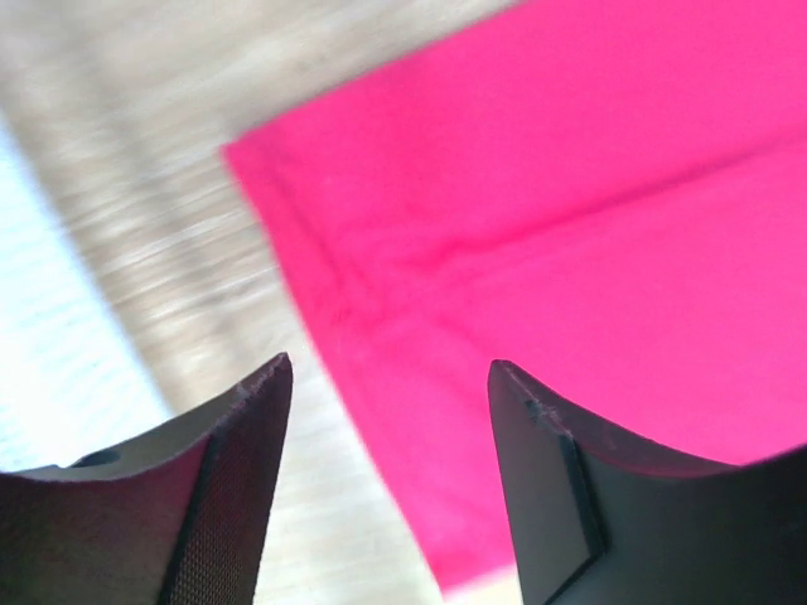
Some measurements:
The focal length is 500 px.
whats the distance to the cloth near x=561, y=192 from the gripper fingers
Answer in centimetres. My estimate: 15.2 cm.
